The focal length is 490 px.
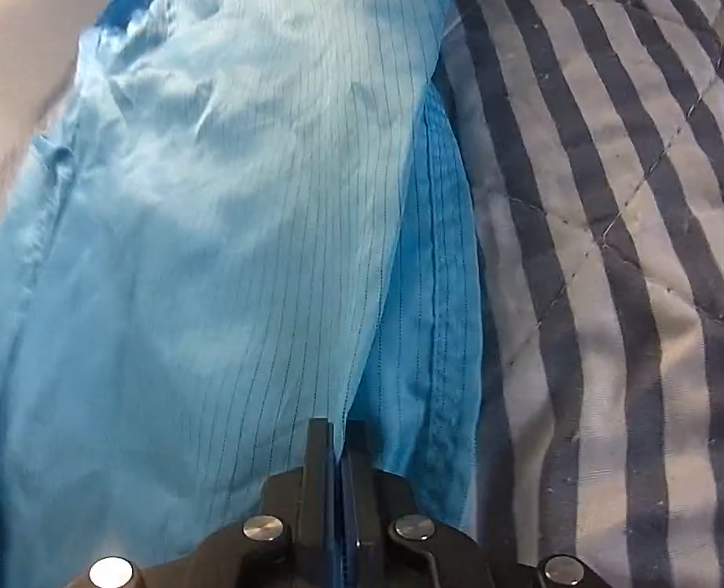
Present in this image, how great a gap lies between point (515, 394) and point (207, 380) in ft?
0.36

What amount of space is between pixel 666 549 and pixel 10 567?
0.33 m

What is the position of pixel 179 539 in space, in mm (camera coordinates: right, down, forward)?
(-67, 93, 155)

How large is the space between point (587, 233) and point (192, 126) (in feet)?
0.72

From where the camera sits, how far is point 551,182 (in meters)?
0.14

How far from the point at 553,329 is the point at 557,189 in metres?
0.04

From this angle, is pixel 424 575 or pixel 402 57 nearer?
pixel 424 575

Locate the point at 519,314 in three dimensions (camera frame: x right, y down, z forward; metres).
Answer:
(0.044, 0.005, 0.130)

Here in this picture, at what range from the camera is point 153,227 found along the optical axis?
0.749 feet

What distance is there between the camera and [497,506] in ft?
0.38

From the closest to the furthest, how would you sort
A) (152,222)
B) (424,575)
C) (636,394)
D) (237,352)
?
(424,575)
(636,394)
(237,352)
(152,222)

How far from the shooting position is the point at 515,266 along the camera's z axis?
0.14 metres

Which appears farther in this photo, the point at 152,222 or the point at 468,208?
the point at 152,222

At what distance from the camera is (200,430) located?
0.17 metres

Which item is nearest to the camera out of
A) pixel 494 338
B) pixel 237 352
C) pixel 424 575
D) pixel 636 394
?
pixel 424 575

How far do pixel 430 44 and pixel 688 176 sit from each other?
115 millimetres

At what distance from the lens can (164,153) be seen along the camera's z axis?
257mm

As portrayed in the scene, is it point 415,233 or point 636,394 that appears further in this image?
point 415,233

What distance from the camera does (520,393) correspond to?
4.79 inches

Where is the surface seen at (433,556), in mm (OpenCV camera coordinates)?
(12, 42, 69)

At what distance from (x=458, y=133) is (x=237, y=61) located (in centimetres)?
15.9

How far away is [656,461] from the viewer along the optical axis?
95 mm

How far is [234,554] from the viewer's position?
6.8cm
